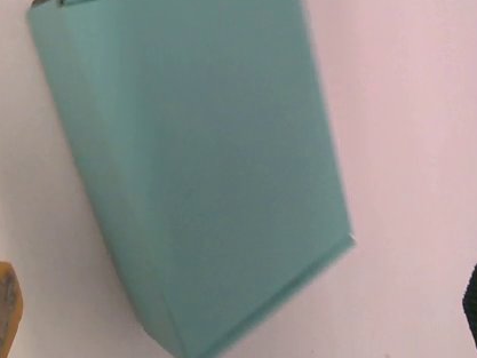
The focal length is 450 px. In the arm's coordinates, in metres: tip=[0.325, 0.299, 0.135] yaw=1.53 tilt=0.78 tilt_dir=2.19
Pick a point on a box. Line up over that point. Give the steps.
Box: at (180, 68)
Where the gripper would land: (72, 206)
Error right in the image ~ 0.021 m
Error up in the image ~ 0.054 m
Image right, in the arm's axes = (cos(yaw), sin(yaw)) = (cos(1.53), sin(1.53)) = (0.041, 0.999)
Image up, in the arm's axes = (-sin(yaw), cos(yaw)) = (-0.999, 0.041)
Move = error right * image right + error up * image up = 0.021 * (0.041, 0.999) + 0.054 * (-0.999, 0.041) = (-0.053, 0.023) m
Goal = tip + move = (0.325, 0.299) + (-0.053, 0.023) = (0.272, 0.322) m
Distance to move = sqrt((-0.053)**2 + 0.023**2) = 0.058 m
Already lined up (within 0.02 m)? 0.058 >= 0.02, so no
